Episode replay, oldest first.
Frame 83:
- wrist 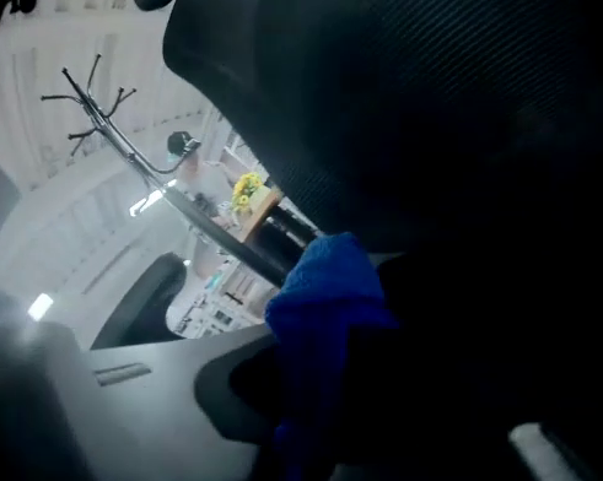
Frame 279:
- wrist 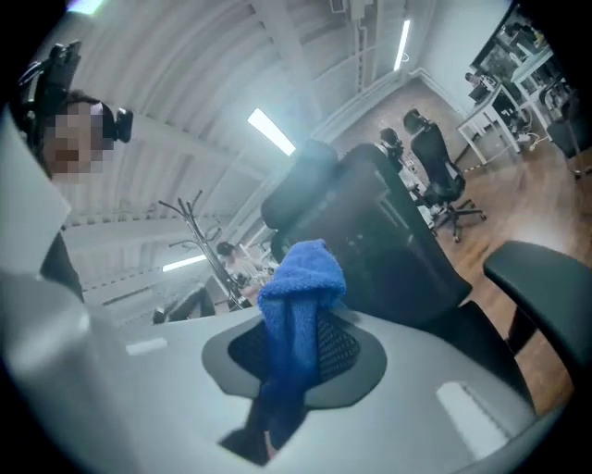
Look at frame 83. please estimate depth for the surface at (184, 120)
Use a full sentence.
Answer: The z-distance from the camera to the surface at (184, 120) is 213.4 cm.
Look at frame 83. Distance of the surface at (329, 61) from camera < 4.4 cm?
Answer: No
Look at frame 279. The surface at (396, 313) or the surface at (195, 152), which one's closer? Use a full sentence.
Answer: Comparing how far the surface at (195, 152) and the surface at (396, 313) are from the camera, the nearer is the surface at (396, 313).
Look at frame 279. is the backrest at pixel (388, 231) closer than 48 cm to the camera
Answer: Yes
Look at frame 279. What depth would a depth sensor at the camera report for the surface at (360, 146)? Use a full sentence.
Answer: From where the picture was taken, the surface at (360, 146) is about 31.1 cm away.
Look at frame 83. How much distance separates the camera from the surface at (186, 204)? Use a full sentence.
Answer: The distance between the lens and the surface at (186, 204) is 46.1 cm.
